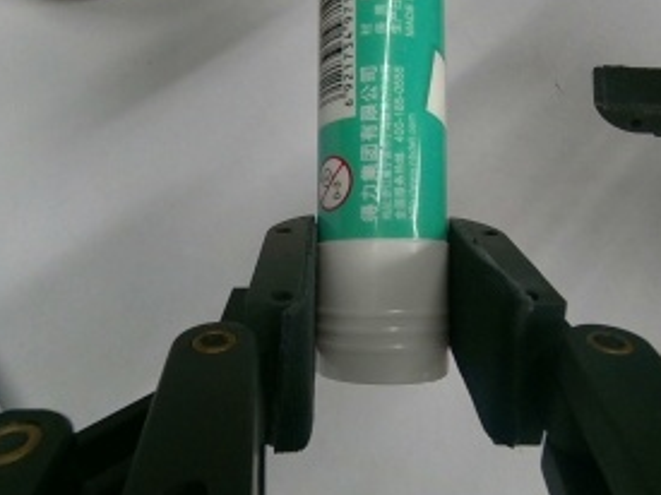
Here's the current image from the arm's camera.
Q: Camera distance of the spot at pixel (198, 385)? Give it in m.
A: 0.06 metres
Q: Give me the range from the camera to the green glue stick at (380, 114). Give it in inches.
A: 4 inches
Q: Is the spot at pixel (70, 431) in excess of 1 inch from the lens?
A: yes
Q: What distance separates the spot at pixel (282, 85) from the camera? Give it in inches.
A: 7 inches
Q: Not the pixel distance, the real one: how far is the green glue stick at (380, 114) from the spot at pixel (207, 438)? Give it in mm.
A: 62 millimetres
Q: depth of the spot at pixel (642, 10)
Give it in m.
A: 0.26 metres
